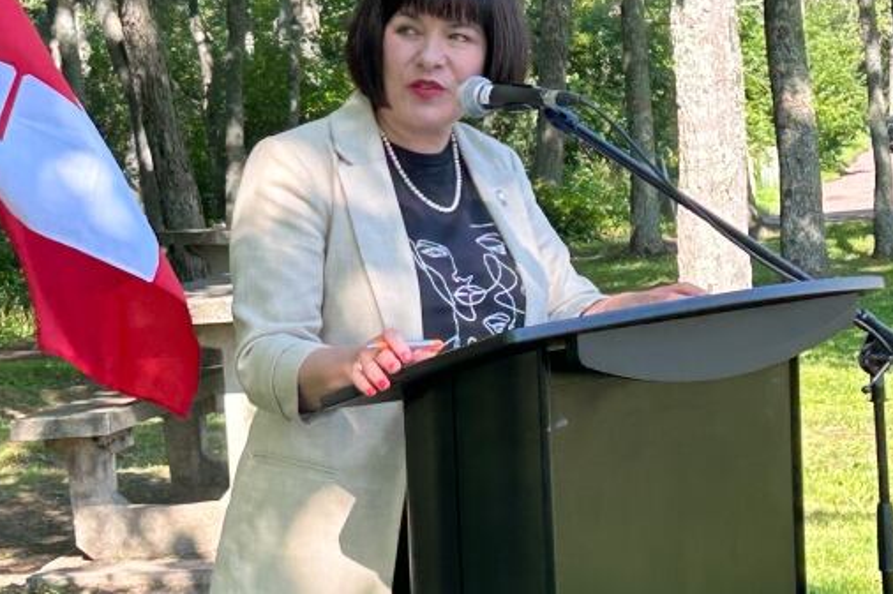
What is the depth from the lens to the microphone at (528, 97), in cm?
311.1
